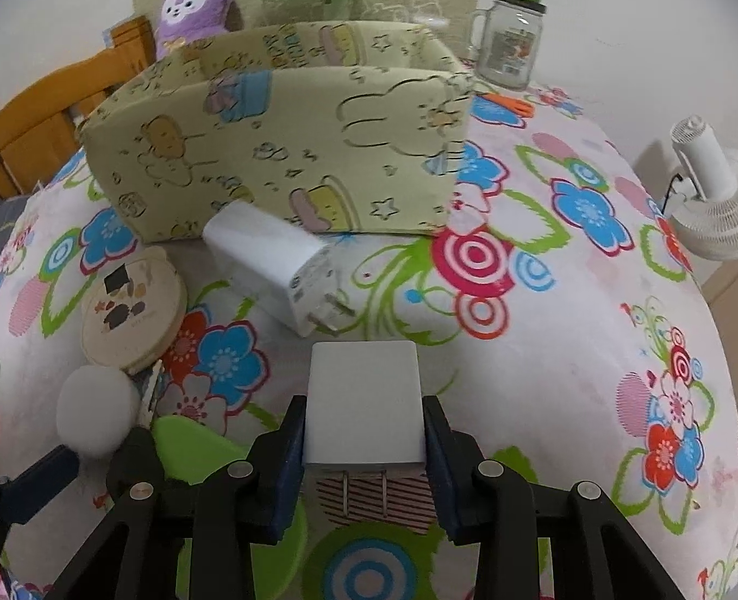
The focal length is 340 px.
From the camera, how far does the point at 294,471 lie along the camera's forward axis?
8.5 cm

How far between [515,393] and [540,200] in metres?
0.155

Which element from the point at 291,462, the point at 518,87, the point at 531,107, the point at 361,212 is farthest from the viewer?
the point at 518,87

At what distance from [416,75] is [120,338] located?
18.8 centimetres

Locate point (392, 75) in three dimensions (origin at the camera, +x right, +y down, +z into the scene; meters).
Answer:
(0.009, -0.088, 0.109)

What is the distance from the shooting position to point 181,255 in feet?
0.597

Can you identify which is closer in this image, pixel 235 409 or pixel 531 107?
pixel 235 409

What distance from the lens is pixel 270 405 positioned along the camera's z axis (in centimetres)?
13.7

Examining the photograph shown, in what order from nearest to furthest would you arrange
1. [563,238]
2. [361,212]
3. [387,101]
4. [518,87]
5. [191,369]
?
1. [387,101]
2. [191,369]
3. [361,212]
4. [563,238]
5. [518,87]

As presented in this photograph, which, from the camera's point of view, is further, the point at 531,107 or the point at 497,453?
the point at 531,107

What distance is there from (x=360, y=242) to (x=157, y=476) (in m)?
0.158

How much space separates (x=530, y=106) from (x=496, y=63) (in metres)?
0.081

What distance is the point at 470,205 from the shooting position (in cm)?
21.0

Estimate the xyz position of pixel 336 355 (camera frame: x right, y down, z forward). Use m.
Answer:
(-0.012, 0.020, 0.117)

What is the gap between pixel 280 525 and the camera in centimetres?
6.5

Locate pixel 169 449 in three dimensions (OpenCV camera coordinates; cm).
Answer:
(-8.8, 6.4, 11.7)

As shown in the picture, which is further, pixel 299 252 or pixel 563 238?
pixel 563 238

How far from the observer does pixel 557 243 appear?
0.645 feet

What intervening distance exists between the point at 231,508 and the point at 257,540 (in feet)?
0.038

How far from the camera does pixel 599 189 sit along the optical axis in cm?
24.2

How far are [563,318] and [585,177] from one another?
17.8cm

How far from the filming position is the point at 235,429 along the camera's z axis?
13.0cm

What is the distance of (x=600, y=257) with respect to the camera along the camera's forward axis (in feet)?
0.633
